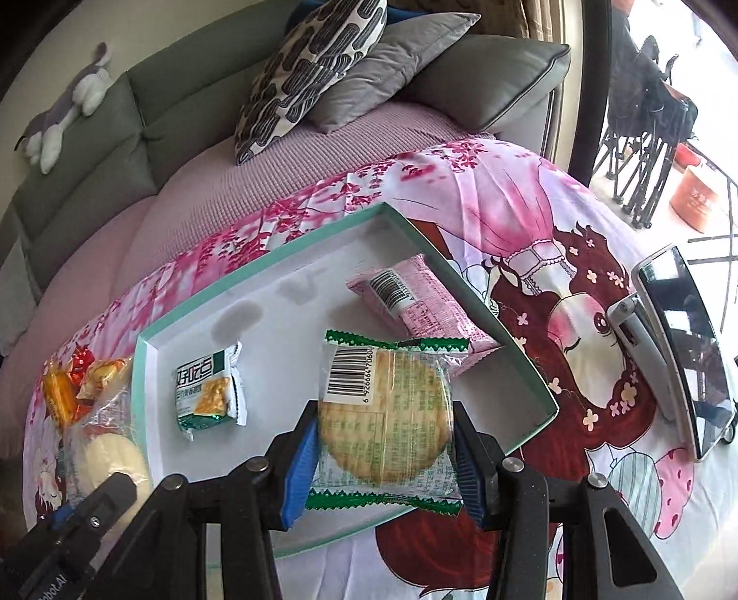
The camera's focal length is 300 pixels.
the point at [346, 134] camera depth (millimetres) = 460
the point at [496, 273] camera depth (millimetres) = 235
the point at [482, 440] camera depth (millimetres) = 83
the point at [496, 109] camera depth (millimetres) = 405
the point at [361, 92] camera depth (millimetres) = 449
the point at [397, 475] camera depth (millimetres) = 92
